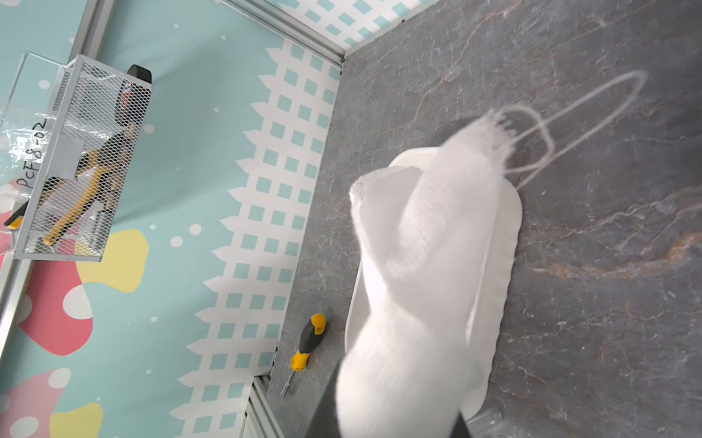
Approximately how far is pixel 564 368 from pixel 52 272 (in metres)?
0.732

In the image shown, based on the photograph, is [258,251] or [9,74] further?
[258,251]

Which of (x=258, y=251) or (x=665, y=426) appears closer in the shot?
(x=665, y=426)

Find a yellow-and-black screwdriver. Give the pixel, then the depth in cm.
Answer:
[307, 342], 54.0 cm

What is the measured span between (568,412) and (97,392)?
735 millimetres

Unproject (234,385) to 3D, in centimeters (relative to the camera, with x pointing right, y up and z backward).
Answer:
(-25.1, -33.8, -74.4)

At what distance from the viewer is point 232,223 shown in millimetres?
703

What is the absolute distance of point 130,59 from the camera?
1.913 ft

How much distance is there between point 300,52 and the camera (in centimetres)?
73.4

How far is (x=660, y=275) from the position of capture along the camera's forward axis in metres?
0.197

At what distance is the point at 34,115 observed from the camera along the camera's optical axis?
489 millimetres

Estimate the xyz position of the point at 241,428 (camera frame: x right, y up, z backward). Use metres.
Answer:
(-0.238, -0.435, -0.761)

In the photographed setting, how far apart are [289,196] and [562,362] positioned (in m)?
0.622

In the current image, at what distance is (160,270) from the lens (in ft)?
2.119

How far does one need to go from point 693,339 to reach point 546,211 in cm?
12.3

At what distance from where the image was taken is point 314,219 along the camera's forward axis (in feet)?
2.196

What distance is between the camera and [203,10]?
0.627 meters
